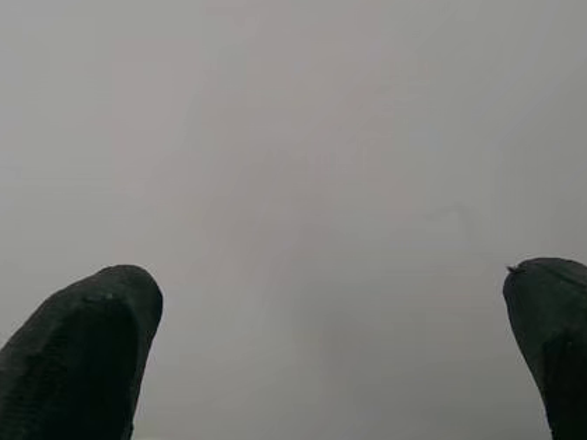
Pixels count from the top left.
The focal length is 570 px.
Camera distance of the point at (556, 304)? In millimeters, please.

81

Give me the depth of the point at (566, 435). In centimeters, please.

8.1

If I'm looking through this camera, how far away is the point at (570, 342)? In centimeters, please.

7.7

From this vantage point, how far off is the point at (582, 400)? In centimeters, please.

7.6

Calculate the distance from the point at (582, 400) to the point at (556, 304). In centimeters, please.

1.3

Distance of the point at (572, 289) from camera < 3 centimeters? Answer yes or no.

No

